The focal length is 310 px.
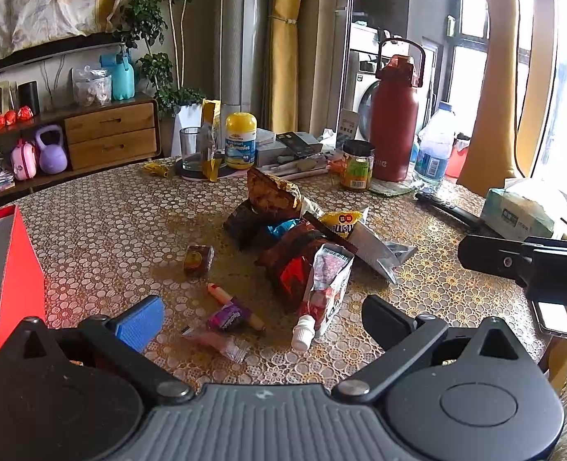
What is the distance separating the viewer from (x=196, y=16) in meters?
1.418

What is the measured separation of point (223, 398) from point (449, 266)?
0.416 metres

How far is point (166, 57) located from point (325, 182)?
1.450 meters

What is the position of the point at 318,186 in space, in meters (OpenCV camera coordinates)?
(0.065, -0.081, 0.573)

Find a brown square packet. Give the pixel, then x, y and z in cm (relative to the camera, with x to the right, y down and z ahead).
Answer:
(198, 259), at (-9.4, 3.3, 33.4)

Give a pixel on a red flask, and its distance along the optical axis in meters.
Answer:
[394,121], 0.559 meters

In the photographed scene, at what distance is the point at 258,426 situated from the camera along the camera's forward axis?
0.164 ft

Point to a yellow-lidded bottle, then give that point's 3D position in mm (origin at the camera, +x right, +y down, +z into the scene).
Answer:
(240, 141), at (-80, -169, 568)

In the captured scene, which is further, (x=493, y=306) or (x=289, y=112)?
(x=289, y=112)

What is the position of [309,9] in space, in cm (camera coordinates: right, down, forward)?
(15.8, -118.0, 134.7)

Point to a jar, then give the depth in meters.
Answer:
(355,163), 0.536 meters

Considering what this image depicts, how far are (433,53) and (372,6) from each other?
24.85 inches

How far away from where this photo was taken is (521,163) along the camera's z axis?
0.800m

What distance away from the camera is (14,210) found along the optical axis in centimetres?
23.5

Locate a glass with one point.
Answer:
[194,148]

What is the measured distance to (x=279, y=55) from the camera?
147.2 centimetres

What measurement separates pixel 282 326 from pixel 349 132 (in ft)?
1.656

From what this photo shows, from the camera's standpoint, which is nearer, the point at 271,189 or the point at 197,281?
the point at 197,281

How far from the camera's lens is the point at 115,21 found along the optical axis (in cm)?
118.4

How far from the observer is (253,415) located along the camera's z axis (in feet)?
0.174

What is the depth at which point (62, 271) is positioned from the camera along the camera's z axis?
318 mm

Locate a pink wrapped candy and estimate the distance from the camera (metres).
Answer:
(217,340), 0.262 metres

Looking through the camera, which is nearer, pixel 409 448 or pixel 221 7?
pixel 409 448
